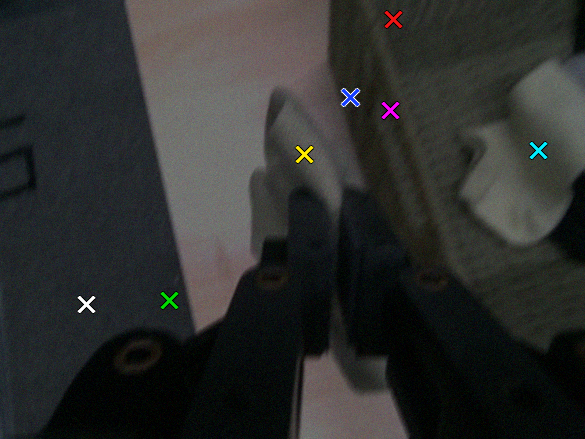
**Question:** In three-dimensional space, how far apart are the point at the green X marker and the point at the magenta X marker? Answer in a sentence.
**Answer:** The point at the green X marker and the point at the magenta X marker sit about 82.9 centimeters from each other.

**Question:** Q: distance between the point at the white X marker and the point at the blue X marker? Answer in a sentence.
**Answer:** Measured in 3D, the distance from the point at the white X marker to the point at the blue X marker is 87.6 centimeters.

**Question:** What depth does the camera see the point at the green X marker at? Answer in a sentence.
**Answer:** The point at the green X marker lies at roughly 92.2 centimeters from the camera.

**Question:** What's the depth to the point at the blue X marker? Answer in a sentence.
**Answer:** The distance between the lens and the point at the blue X marker is 28.9 centimeters.

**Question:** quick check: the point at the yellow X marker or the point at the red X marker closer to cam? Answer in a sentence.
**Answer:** Weighing the point at the yellow X marker against the point at the red X marker for camera distance, the nearer is the point at the yellow X marker.

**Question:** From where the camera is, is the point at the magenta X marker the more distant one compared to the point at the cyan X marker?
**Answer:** no

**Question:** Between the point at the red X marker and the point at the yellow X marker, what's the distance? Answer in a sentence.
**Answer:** The distance separating the point at the red X marker and the point at the yellow X marker is roughly 24.7 centimeters.

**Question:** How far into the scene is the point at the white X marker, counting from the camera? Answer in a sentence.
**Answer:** Measured from the camera, the point at the white X marker is 93.2 centimeters away.

